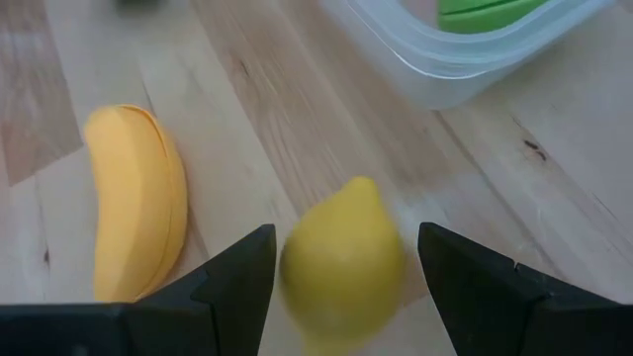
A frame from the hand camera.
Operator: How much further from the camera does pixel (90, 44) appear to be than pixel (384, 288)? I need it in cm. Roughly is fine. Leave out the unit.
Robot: 10
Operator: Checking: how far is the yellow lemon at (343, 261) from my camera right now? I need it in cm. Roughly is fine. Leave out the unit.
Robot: 10
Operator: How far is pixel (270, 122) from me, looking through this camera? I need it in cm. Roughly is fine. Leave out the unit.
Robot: 16
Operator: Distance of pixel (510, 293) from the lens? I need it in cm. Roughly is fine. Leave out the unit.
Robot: 6
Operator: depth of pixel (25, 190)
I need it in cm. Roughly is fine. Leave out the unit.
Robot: 17
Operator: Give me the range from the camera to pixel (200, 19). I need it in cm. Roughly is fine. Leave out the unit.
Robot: 19
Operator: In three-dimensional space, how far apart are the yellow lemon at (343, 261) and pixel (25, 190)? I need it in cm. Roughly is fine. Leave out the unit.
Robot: 18
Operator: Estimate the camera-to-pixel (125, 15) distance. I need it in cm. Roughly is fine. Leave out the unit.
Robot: 20
